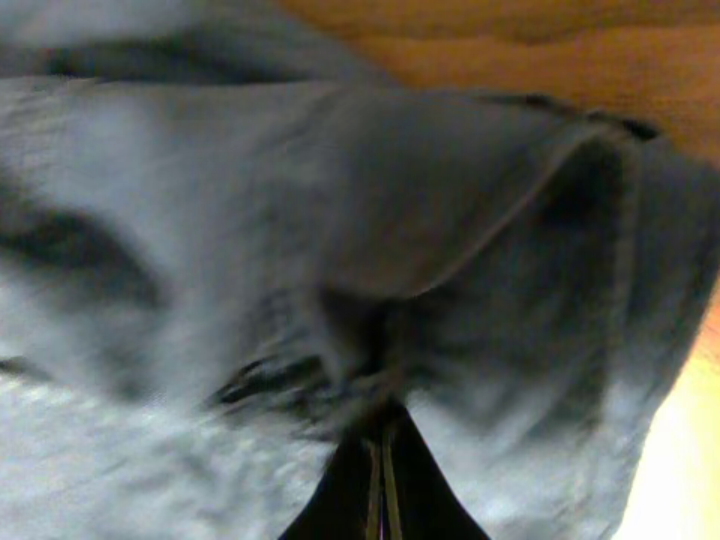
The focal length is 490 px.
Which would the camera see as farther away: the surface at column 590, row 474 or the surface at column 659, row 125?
surface at column 590, row 474
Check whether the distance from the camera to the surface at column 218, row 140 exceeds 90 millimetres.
yes
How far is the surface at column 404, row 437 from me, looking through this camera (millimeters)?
81
